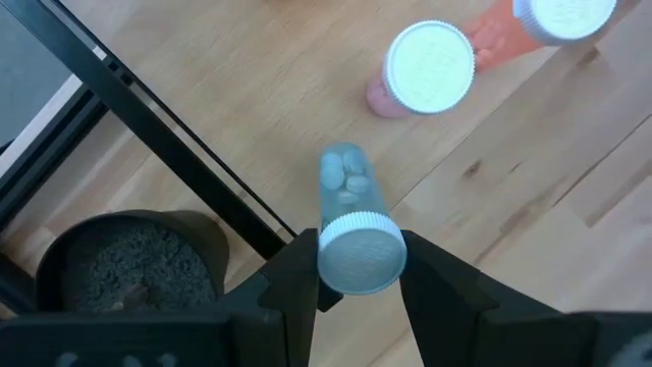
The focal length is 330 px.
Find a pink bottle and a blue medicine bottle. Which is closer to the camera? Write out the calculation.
Pink bottle: at (433, 65), depth ≈ 9.4 cm
Blue medicine bottle: at (346, 189), depth ≈ 11.4 cm
Compare the depths: 9.4 < 11.4
Closer to the camera: pink bottle
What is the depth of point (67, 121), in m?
0.281
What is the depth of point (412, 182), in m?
0.162
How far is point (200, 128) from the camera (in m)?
0.155
